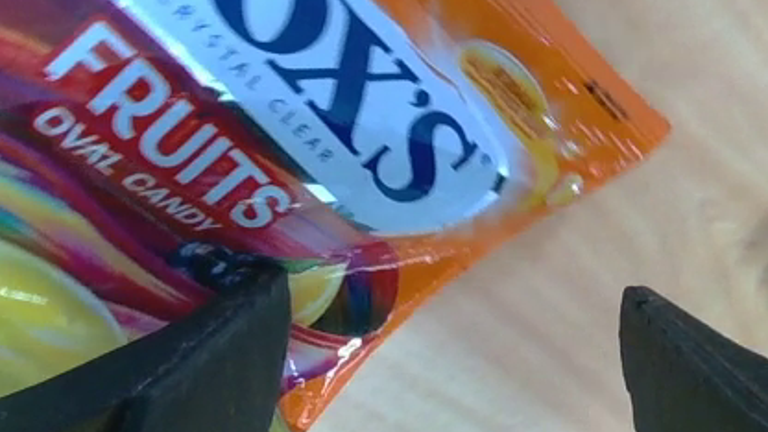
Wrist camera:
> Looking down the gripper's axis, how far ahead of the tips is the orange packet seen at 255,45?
It's 8mm.
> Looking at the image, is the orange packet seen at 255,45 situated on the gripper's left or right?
The answer is left.
